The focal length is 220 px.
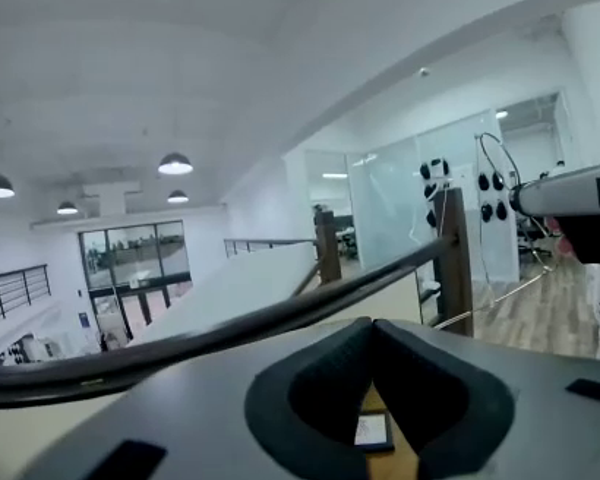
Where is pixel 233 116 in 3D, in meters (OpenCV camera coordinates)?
(-1.412, -2.338, 4.035)

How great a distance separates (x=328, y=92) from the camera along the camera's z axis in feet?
5.56

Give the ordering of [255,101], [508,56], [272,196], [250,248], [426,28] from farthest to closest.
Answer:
[250,248] > [272,196] > [255,101] > [508,56] > [426,28]

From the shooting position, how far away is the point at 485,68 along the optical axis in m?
1.64

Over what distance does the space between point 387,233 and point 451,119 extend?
89.80 inches

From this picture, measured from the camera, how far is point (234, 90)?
10.752 ft

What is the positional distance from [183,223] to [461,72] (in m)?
6.80

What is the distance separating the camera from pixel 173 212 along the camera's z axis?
5.77m

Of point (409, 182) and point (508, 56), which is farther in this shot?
point (409, 182)

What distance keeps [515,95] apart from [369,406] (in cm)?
333.4

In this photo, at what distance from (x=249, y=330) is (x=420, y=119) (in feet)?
11.70

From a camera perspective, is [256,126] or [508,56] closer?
[508,56]

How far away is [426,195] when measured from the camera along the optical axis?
298.9 centimetres

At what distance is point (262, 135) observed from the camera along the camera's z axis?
3.06 metres

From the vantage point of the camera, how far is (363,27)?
3.917 feet

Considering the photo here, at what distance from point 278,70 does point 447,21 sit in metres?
2.23

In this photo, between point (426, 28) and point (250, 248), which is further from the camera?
point (250, 248)

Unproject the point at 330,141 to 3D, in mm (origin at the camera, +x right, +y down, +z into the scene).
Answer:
(455, -1695, 3551)

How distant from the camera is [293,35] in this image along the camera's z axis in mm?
2011

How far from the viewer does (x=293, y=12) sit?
6.019 ft

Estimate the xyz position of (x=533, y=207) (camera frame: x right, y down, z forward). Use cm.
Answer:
(14.7, -1.7, 8.9)

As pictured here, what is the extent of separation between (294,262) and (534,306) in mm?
2558

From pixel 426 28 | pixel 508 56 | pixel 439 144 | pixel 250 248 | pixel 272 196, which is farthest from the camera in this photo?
pixel 250 248
